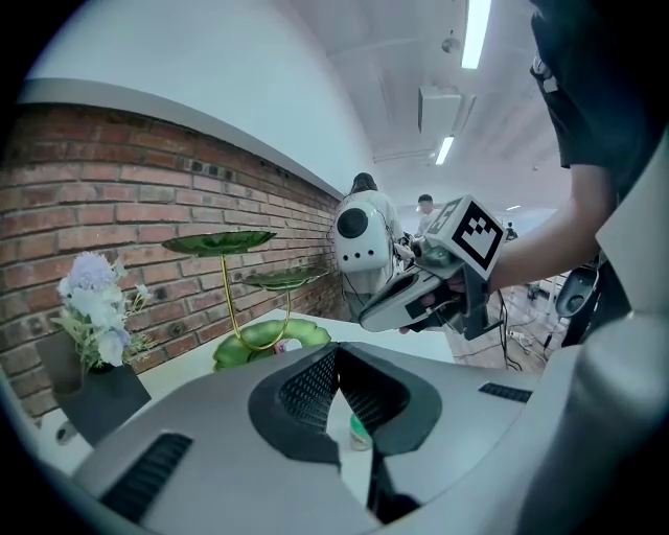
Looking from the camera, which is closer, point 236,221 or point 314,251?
point 236,221

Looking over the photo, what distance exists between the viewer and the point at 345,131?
54.55 inches

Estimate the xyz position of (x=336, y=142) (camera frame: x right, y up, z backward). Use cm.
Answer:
(0.2, 107.5, -115.2)

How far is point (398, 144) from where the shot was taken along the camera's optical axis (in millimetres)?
2631

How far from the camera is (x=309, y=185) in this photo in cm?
104.8

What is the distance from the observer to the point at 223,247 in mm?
178

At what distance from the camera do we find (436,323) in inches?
7.87

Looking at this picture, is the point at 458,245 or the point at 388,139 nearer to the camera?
the point at 458,245

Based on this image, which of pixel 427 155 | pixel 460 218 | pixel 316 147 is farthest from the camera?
pixel 427 155

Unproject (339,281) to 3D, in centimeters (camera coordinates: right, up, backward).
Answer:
(3.3, -13.8, -152.6)

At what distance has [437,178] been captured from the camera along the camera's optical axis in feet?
10.830

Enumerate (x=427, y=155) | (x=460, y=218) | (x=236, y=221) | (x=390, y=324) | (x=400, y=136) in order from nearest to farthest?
1. (x=460, y=218)
2. (x=390, y=324)
3. (x=236, y=221)
4. (x=400, y=136)
5. (x=427, y=155)

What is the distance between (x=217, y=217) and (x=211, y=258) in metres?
0.152

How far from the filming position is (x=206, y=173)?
42.0 centimetres

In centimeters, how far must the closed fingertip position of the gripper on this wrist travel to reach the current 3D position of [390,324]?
7.1

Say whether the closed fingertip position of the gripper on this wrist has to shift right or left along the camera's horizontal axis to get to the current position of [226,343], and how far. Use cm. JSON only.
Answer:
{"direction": "left", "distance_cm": 25.7}

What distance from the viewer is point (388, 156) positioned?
2.874m

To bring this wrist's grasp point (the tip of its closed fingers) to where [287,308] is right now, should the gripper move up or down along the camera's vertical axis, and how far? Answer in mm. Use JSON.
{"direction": "down", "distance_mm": 46}

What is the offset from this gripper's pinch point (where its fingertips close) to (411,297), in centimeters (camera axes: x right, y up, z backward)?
(6.9, 2.3, -4.1)

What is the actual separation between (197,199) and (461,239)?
2.235ft

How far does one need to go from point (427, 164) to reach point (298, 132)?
382.8 centimetres

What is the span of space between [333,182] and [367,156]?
1862 millimetres

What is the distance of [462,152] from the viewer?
8.650ft

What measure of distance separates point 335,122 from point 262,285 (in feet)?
5.255

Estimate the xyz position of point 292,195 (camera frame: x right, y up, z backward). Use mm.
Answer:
(-260, 428, -879)

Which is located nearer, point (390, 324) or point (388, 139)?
point (390, 324)

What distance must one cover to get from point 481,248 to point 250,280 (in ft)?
1.205
